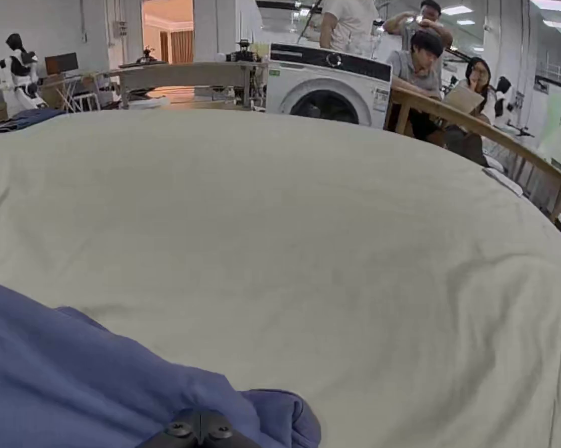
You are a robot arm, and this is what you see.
- closer one (point (161,248), point (108,214)): point (161,248)
- 3D dist point (6,234) to point (340,276): 0.307 metres
- camera range to point (6,234): 0.188 metres
- Distance (point (399,171), point (413,133)): 1.785 metres
- range to point (18,131): 0.629 metres
- direct distance point (161,248)–point (18,131): 0.900 metres
